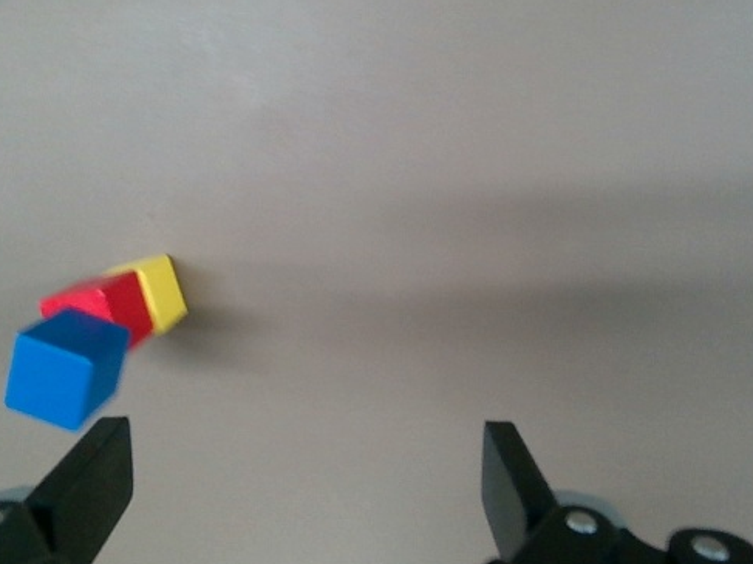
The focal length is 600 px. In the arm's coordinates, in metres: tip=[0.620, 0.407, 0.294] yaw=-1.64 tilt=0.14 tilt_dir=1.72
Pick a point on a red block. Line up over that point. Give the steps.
Red block: pixel (110, 297)
Spot straight below the gripper: (387, 239)
Error right in the image ≈ -0.176 m
Error up in the image ≈ -0.022 m
Image right, in the arm's axes = (cos(yaw), sin(yaw)) = (cos(-1.64), sin(-1.64)) = (-0.069, -0.998)
Image up, in the arm's axes = (-sin(yaw), cos(yaw)) = (0.998, -0.069)
Move = error right * image right + error up * image up = -0.176 * (-0.069, -0.998) + (-0.022) * (0.998, -0.069) = (-0.010, 0.177) m
Goal = tip + move = (0.620, 0.407) + (-0.010, 0.177) = (0.610, 0.584) m
Distance to move = sqrt((-0.010)^2 + 0.177^2) = 0.177 m
Lined up to begin with (within 0.02 m)? 0.177 >= 0.02, so no
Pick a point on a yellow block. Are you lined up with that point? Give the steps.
Yellow block: pixel (155, 271)
Spot straight below the gripper: (387, 239)
Error right in the image ≈ -0.174 m
Error up in the image ≈ -0.020 m
Image right, in the arm's axes = (cos(yaw), sin(yaw)) = (cos(-1.64), sin(-1.64)) = (-0.069, -0.998)
Image up, in the arm's axes = (-sin(yaw), cos(yaw)) = (0.998, -0.069)
Move = error right * image right + error up * image up = -0.174 * (-0.069, -0.998) + (-0.020) * (0.998, -0.069) = (-0.008, 0.175) m
Goal = tip + move = (0.620, 0.407) + (-0.008, 0.175) = (0.612, 0.582) m
Distance to move = sqrt((-0.008)^2 + 0.175^2) = 0.175 m
Lined up (within 0.02 m)? 0.175 >= 0.02, so no
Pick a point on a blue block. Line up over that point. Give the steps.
Blue block: pixel (65, 370)
Spot straight below the gripper: (387, 239)
Error right in the image ≈ -0.177 m
Error up in the image ≈ -0.051 m
Image right, in the arm's axes = (cos(yaw), sin(yaw)) = (cos(-1.64), sin(-1.64)) = (-0.069, -0.998)
Image up, in the arm's axes = (-sin(yaw), cos(yaw)) = (0.998, -0.069)
Move = error right * image right + error up * image up = -0.177 * (-0.069, -0.998) + (-0.051) * (0.998, -0.069) = (-0.039, 0.180) m
Goal = tip + move = (0.620, 0.407) + (-0.039, 0.180) = (0.581, 0.587) m
Distance to move = sqrt((-0.039)^2 + 0.180^2) = 0.184 m
Lined up to begin with (within 0.02 m)? 0.184 >= 0.02, so no
